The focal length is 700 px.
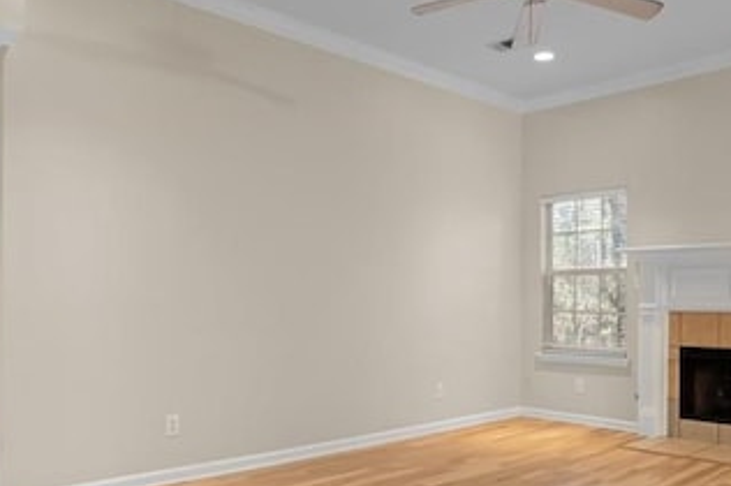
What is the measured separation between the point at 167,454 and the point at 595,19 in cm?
420

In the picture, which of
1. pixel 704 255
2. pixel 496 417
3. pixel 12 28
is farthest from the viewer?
pixel 496 417

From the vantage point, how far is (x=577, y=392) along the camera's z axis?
21.4 feet

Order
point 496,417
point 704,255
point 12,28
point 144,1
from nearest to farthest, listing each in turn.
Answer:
point 12,28 < point 144,1 < point 704,255 < point 496,417

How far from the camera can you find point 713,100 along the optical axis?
577 cm

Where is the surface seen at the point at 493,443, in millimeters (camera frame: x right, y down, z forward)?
(1080, 1672, 5664)

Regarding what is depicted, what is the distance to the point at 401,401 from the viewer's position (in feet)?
19.5

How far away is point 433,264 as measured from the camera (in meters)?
6.32

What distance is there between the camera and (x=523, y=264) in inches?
280

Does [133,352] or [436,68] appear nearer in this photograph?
[133,352]

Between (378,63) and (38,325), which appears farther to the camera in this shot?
(378,63)

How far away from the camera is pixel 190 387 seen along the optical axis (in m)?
4.67

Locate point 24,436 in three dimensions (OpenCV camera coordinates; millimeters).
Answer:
(-1880, 1086, 4007)

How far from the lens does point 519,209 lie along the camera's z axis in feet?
23.6

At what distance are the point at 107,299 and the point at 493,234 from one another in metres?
3.83

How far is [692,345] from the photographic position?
5.69 m

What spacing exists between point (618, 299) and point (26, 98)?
196 inches

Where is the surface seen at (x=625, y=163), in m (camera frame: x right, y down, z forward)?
(2.40, -0.72, 6.32)

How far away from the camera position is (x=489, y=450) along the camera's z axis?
5398 millimetres

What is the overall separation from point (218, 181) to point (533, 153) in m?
3.52

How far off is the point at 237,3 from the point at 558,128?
134 inches

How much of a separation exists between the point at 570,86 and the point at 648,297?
2158mm

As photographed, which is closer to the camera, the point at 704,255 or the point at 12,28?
the point at 12,28
